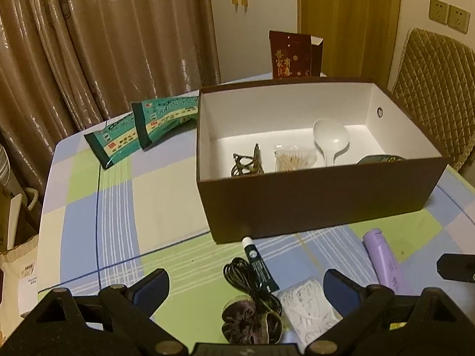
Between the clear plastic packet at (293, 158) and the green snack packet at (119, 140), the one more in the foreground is the clear plastic packet.
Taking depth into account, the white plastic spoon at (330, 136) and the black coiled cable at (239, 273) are 31.1 centimetres apart.
